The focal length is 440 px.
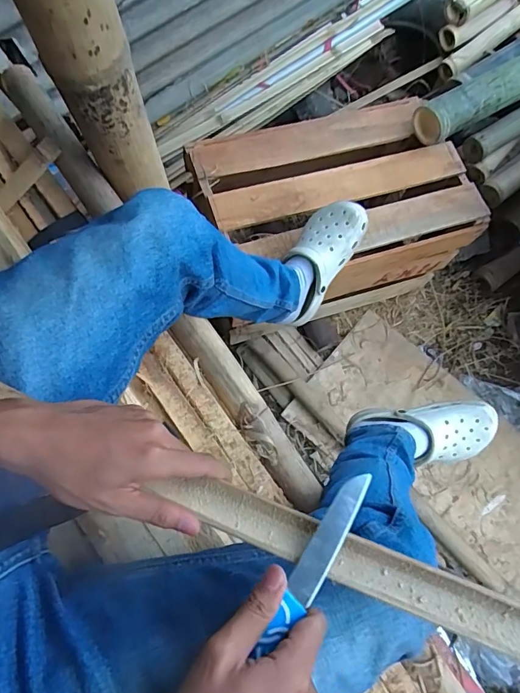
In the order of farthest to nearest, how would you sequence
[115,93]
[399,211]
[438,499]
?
[438,499] > [399,211] > [115,93]

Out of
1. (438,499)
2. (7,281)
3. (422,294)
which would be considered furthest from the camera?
(422,294)

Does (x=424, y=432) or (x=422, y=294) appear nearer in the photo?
(x=424, y=432)

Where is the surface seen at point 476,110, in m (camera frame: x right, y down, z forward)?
(0.462, -0.504, 0.941)

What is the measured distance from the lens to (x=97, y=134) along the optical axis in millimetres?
493

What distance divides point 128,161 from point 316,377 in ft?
2.67

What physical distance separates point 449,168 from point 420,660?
36.90 inches

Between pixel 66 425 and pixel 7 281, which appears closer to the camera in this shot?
pixel 66 425

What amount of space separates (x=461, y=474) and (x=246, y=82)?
50.33 inches

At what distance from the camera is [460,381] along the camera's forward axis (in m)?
1.26

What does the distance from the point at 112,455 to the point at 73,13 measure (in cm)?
35.9

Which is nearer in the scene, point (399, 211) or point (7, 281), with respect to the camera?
point (7, 281)

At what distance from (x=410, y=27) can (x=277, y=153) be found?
77.3cm

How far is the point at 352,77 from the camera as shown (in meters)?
1.44

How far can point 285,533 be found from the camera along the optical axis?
30.2cm

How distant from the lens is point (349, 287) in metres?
1.09

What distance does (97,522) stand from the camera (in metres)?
0.41

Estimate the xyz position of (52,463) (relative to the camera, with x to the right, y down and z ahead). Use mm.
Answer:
(-133, 75, 284)

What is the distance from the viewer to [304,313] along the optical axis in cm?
84.0

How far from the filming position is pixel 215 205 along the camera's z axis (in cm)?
90.9

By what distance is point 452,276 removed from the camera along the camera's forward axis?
1327mm

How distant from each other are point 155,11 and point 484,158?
0.90m

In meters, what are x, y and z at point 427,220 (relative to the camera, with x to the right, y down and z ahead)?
(0.359, -0.271, 0.946)
